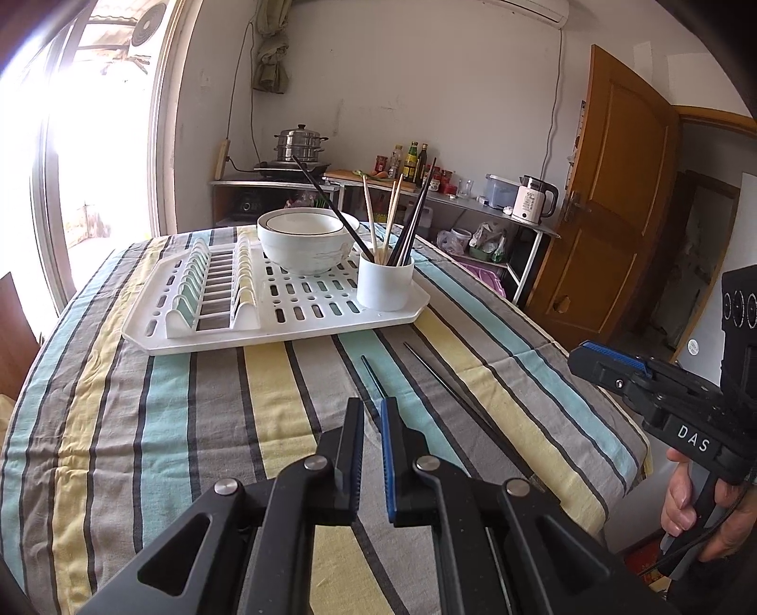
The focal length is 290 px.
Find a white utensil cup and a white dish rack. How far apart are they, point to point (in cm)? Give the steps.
White utensil cup: at (382, 287), depth ≈ 34.3 cm
White dish rack: at (203, 297), depth ≈ 33.8 cm
Offset across the image ≈ 23.8 cm
Depth offset = 34.3 - 33.8 = 0.5 cm
Total distance = √(offset across the image² + depth offset²) = √(23.8² + 0.5²) = 23.8 cm
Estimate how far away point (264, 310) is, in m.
0.331
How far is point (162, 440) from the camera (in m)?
0.175
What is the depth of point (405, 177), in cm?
153.5
